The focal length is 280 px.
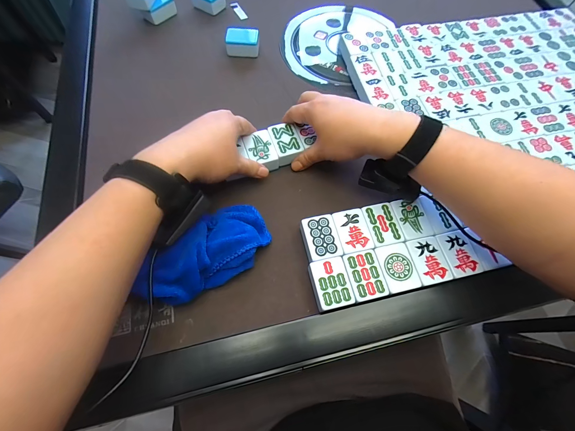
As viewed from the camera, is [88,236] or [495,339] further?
[495,339]

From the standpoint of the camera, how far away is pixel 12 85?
114.8cm

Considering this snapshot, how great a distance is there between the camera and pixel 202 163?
0.266m

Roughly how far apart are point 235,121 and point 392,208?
8.35 inches

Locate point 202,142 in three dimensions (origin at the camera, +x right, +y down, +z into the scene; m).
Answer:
(-0.082, -0.071, 0.266)

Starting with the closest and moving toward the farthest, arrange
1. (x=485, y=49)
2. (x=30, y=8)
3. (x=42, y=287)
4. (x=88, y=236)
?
(x=42, y=287) < (x=88, y=236) < (x=485, y=49) < (x=30, y=8)

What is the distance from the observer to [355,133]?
0.295 m

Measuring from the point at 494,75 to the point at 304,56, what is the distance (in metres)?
0.304

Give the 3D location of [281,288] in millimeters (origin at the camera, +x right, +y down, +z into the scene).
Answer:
(-7, 85, 318)

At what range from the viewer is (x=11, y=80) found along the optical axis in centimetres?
113.2

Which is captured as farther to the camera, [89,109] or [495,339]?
[495,339]

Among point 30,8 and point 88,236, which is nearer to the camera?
point 88,236

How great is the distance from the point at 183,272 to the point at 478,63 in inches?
21.18

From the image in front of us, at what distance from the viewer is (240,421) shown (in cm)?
40.5

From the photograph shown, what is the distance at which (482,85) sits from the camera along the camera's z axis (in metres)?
0.425

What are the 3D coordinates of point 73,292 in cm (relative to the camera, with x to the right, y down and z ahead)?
(-14.6, 5.3, 18.7)

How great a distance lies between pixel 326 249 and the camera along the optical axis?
0.311 metres

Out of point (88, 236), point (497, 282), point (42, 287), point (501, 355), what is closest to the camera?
point (42, 287)

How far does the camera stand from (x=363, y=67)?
43.4cm

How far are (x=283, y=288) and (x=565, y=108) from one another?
492 mm

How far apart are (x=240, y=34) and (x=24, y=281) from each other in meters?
0.451

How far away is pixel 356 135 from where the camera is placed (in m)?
0.296

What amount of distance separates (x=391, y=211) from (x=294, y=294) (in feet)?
0.501
